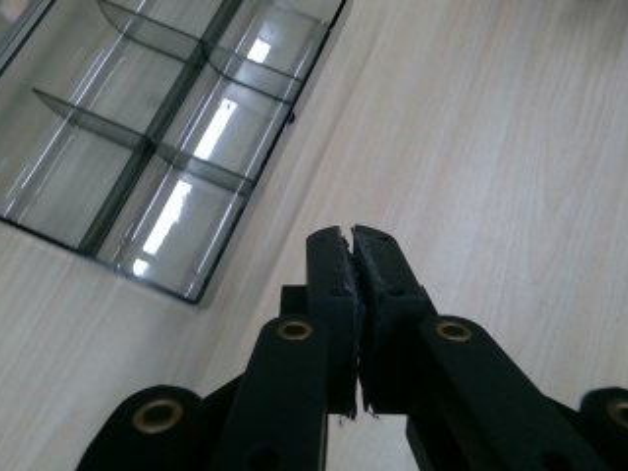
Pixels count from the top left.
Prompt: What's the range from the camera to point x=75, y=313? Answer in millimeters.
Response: Looks like 200 mm.

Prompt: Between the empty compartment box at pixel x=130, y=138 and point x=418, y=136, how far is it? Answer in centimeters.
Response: Roughly 15.4 cm in a straight line.

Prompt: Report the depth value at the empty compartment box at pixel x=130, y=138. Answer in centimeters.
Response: 21.0 cm.

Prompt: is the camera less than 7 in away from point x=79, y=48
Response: nope

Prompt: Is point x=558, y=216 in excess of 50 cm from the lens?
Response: nope

